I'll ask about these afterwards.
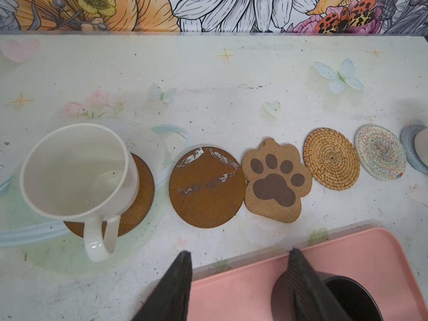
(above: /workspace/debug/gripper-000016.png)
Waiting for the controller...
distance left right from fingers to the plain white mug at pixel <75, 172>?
It's 18.1 centimeters to the left.

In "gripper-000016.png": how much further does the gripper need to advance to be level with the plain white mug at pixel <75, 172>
13.9 centimeters.

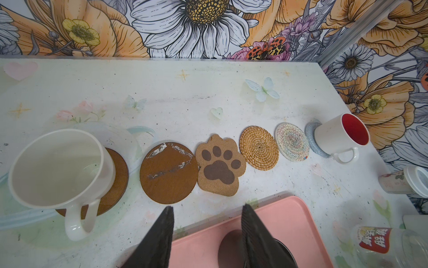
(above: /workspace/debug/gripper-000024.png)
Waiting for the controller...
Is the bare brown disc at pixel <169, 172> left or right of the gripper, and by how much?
Looks like 7.3 centimeters to the left.

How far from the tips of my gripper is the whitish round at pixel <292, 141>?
38.4 centimeters from the fingertips.

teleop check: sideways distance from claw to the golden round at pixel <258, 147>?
Close to 12.8 centimeters to the right.

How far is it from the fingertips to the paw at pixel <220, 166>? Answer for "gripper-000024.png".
approx 23.3 centimeters

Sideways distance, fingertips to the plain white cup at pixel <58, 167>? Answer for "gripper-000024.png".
Roughly 20.4 centimeters to the left for the plain white cup at pixel <58, 167>.

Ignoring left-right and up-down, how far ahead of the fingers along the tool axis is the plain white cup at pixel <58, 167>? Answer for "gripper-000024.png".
Approximately 10.3 centimeters.

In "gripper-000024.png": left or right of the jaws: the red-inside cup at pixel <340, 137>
For the red-inside cup at pixel <340, 137>, it's right.

